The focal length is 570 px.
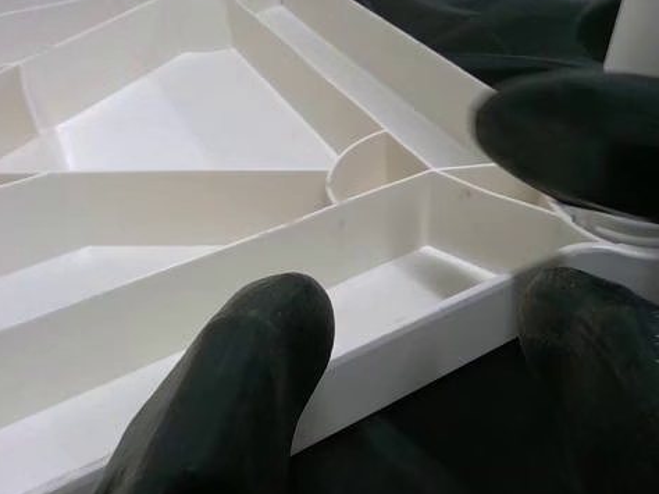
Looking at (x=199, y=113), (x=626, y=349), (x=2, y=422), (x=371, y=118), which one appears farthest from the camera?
(x=199, y=113)

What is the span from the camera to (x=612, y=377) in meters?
0.064

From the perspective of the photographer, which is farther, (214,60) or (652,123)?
(214,60)

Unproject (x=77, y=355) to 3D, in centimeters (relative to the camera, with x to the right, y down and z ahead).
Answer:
(-6.4, 2.8, 14.9)

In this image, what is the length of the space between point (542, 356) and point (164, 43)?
285 millimetres

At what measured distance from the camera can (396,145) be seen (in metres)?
0.187

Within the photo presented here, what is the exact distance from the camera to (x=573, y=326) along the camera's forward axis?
75 millimetres

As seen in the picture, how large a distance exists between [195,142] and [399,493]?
0.585 ft

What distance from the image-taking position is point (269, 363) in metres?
0.070

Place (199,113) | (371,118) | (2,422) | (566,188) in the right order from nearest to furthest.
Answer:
(566,188) < (2,422) < (371,118) < (199,113)

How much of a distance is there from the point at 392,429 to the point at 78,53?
0.228 metres

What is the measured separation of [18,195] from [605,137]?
0.565 feet

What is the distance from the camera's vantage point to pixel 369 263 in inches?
6.91

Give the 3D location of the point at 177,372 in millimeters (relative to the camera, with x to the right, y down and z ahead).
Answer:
(-18, 15, 69)

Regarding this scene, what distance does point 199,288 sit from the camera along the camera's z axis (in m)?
0.151

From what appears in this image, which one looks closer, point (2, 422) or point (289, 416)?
point (289, 416)

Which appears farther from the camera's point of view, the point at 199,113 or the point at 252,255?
the point at 199,113

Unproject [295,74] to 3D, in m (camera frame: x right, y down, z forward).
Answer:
(-0.015, -0.076, 0.255)

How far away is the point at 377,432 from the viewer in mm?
150

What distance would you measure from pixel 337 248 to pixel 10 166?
161 millimetres

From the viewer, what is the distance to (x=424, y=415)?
0.502 ft

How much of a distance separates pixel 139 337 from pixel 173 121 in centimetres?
14.8

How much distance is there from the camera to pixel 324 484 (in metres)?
0.142
